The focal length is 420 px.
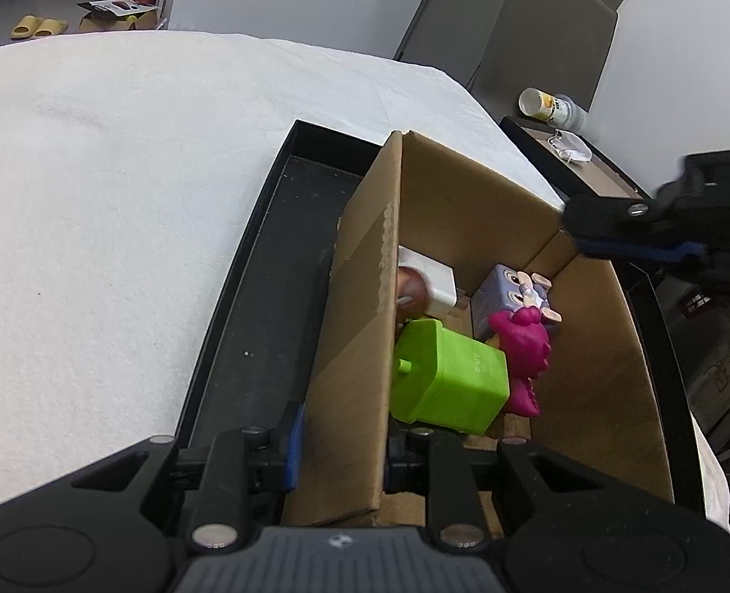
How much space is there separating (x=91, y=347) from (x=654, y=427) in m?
0.28

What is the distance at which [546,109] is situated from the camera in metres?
0.74

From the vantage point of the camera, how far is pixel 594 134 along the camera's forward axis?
0.89 m

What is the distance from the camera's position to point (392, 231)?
155 mm

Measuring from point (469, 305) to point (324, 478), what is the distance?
194 mm

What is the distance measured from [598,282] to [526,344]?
0.07 m

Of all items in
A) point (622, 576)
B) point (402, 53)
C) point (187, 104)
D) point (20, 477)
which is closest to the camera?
point (622, 576)

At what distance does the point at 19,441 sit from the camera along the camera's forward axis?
5.37 inches

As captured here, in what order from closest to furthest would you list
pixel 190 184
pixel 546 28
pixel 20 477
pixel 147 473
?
pixel 147 473
pixel 20 477
pixel 190 184
pixel 546 28

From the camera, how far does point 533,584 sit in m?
0.05

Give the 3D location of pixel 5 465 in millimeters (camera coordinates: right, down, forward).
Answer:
(-160, 75, 127)

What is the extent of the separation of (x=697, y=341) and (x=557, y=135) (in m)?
0.50

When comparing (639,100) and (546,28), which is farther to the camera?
(639,100)

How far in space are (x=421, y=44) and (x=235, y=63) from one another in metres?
1.28

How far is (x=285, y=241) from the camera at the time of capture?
10.78 inches

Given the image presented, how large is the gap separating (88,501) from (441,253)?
24.8 centimetres

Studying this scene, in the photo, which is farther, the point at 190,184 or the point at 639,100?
the point at 639,100

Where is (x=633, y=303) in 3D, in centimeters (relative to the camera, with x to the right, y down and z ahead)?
(31.1, 0.5, 41.7)

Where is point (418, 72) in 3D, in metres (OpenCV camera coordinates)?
(0.089, -0.358, 0.607)

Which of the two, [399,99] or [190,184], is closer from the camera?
[190,184]

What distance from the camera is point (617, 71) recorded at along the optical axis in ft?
2.65

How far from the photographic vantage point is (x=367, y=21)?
54.15 inches

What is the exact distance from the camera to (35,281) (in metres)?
0.19
